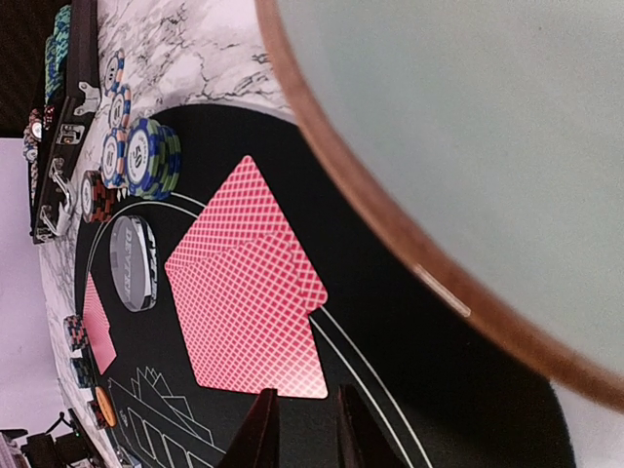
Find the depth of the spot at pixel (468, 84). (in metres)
0.076 m from the camera.
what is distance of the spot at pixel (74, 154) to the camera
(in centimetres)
Roughly 28.8 cm.
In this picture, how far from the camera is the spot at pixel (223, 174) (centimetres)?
13.8 cm, roughly.
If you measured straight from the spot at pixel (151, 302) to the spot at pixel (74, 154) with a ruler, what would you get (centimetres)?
Approximately 21.7 cm.
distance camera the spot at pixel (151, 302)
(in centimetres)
The depth is 18.5 cm.
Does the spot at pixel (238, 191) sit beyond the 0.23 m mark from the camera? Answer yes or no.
no
